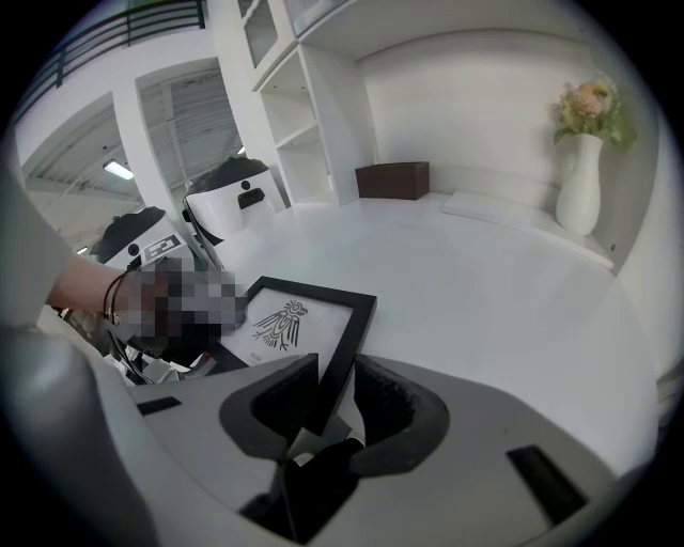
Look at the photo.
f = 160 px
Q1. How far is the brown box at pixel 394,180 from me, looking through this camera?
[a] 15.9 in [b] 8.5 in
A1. [a] 15.9 in

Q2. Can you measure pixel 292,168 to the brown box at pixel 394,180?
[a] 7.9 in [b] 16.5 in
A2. [b] 16.5 in

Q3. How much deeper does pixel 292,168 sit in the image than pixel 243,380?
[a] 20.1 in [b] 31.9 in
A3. [a] 20.1 in

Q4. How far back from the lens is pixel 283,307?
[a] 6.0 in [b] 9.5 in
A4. [a] 6.0 in

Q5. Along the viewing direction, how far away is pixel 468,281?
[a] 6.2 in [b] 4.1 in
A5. [a] 6.2 in

